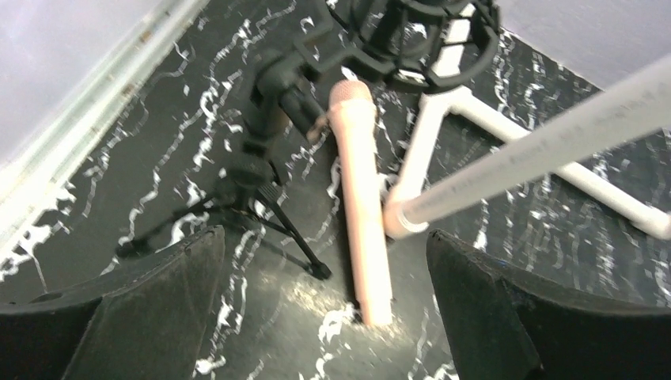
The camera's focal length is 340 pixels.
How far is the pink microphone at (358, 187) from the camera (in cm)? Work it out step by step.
Real size ≈ 22.9 cm
Edges: (349, 80), (370, 325)
Size in the image = √((370 - 349)² + (325 - 80)²) = 246 px
Distance from the camera = focal length × real size / size in the image = 340 × 22.9 / 246 = 31.7 cm
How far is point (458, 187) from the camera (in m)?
0.236
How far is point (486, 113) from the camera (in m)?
0.413
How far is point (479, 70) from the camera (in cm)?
15.9
